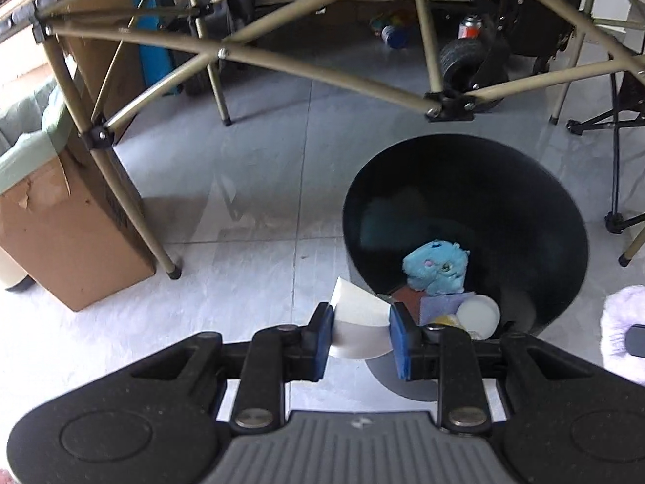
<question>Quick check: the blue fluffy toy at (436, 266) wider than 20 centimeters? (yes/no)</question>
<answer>no</answer>
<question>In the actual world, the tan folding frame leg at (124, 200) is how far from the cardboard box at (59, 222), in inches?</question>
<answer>4.8 inches</answer>
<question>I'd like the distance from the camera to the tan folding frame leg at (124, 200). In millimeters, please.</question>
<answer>414 millimeters</answer>
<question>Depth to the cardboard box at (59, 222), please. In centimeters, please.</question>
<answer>39.0 centimeters</answer>
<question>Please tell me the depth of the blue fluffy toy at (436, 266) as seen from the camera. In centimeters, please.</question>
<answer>47.1 centimeters</answer>
